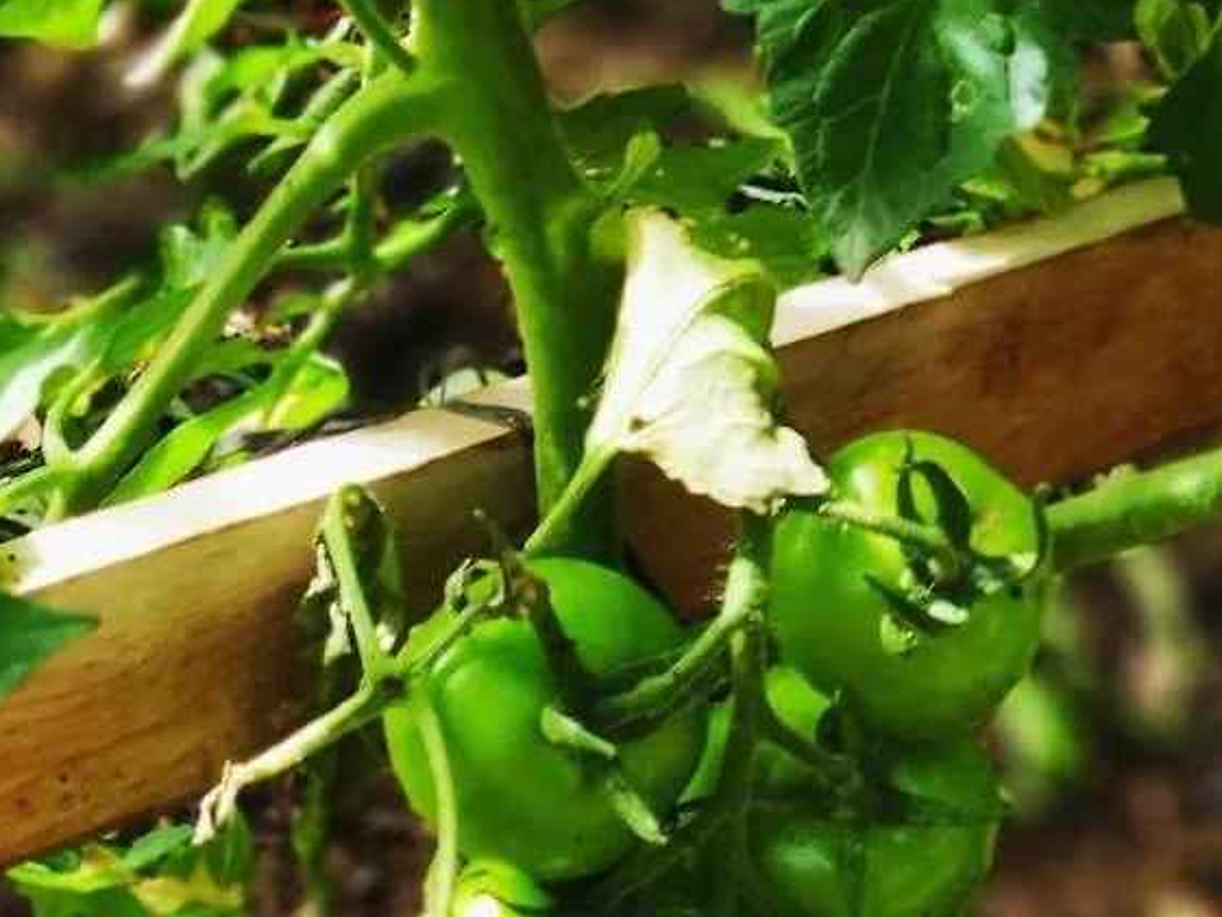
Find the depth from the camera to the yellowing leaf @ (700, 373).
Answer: 631 millimeters
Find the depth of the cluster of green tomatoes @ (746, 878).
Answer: 649 millimeters
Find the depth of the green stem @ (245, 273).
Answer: 664 millimeters
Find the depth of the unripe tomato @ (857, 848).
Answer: 654 millimeters
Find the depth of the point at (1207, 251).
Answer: 767 millimeters
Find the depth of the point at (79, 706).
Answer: 650 millimeters
